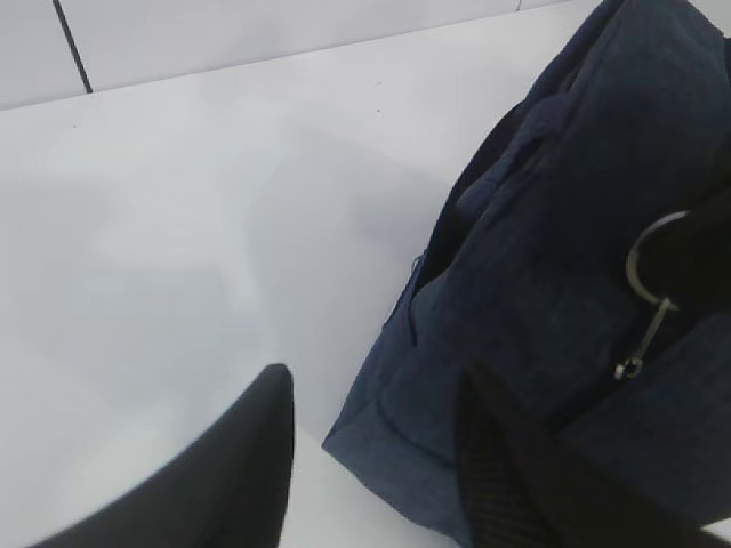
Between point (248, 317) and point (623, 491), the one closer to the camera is point (623, 491).
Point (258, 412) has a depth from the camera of four inches.
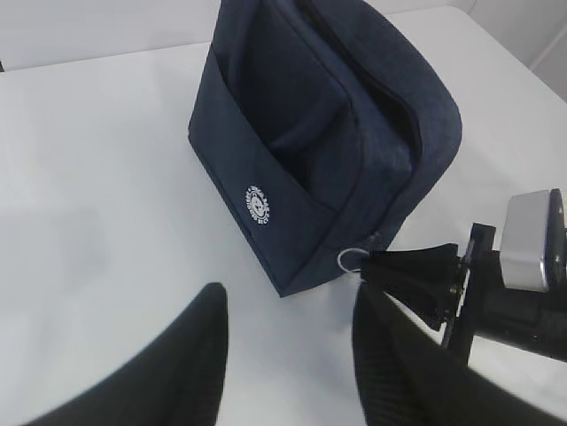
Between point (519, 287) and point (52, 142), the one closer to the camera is point (519, 287).
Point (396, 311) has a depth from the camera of four inches.
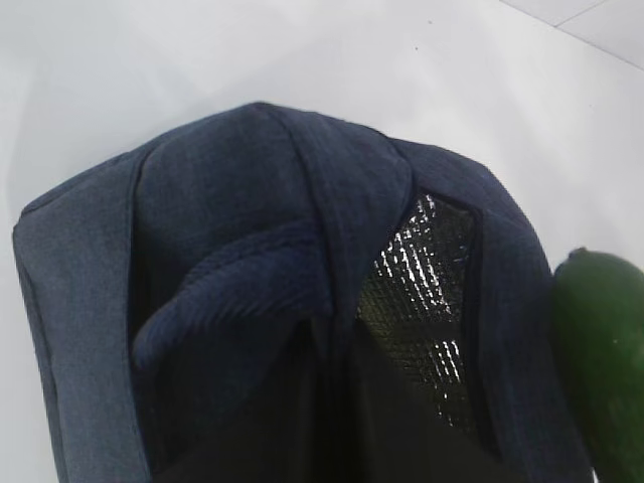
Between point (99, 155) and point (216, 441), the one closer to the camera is point (216, 441).
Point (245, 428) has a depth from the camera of three inches.
